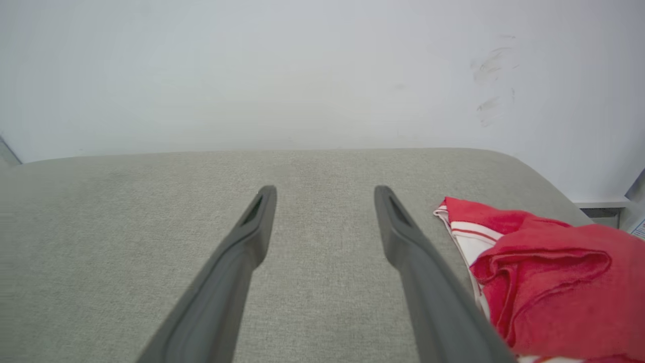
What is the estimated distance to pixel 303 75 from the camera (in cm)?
55.8

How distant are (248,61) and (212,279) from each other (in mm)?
577

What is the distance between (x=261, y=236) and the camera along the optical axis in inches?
3.27

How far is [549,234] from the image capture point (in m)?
0.202

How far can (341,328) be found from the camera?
195 mm

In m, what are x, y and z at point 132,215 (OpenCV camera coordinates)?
(-0.247, 0.051, 0.315)

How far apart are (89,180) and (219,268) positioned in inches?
19.59

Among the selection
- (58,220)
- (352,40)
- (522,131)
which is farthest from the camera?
(522,131)

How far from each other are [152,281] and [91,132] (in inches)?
27.24

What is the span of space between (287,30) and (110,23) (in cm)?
39.7

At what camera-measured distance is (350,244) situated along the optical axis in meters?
0.260

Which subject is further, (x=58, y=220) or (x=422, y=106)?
(x=422, y=106)

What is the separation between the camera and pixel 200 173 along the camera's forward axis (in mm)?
397

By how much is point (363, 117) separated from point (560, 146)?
527mm

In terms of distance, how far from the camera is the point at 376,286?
0.728 ft

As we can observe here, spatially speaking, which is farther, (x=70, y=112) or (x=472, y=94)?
(x=70, y=112)

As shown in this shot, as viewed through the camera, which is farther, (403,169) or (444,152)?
(444,152)

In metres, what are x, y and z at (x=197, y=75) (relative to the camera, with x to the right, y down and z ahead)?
(-0.289, -0.238, 0.569)

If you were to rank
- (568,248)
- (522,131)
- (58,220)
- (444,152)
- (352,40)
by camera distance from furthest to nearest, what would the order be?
(522,131) > (352,40) > (444,152) > (58,220) > (568,248)

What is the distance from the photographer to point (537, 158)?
63.5 centimetres

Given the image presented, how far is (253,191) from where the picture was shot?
0.344 meters

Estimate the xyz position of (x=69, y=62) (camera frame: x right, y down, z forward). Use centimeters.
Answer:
(-61.5, -27.9, 56.7)

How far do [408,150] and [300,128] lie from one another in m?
0.290
